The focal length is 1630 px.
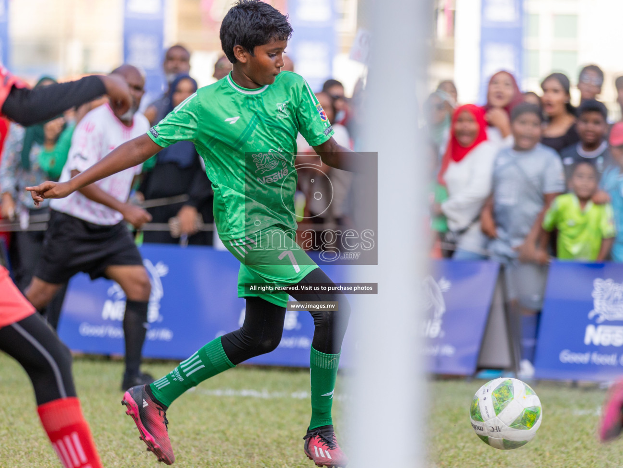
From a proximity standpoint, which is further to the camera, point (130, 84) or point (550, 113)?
point (550, 113)

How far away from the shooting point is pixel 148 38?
20.8 metres

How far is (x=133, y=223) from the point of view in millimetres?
9961

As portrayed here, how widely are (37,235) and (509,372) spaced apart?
5017mm

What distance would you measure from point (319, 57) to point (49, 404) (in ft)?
50.9

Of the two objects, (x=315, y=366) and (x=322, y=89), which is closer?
(x=315, y=366)

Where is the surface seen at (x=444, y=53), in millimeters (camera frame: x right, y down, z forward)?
(264, -357, 3228)

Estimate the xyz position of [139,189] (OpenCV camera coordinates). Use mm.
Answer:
(-1641, -421, 15569)

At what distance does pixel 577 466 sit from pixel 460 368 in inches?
213

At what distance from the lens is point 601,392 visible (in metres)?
12.2

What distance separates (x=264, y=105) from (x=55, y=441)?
208 centimetres

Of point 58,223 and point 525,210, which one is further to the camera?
point 525,210

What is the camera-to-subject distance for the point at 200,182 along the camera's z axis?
47.9 ft

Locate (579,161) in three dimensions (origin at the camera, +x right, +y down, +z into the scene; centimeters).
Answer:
(216, -58, 1316)

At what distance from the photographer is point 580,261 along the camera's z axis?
42.9ft

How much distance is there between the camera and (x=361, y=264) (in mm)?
3410

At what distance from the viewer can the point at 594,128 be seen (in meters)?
13.2

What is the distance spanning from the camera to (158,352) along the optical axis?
1410 centimetres

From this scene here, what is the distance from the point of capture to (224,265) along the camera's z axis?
563 inches

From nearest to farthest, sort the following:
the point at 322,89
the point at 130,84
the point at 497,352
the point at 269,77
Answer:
1. the point at 269,77
2. the point at 130,84
3. the point at 497,352
4. the point at 322,89

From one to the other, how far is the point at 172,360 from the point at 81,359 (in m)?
0.88

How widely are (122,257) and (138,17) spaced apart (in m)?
10.1

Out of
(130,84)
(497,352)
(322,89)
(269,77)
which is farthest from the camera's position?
(322,89)
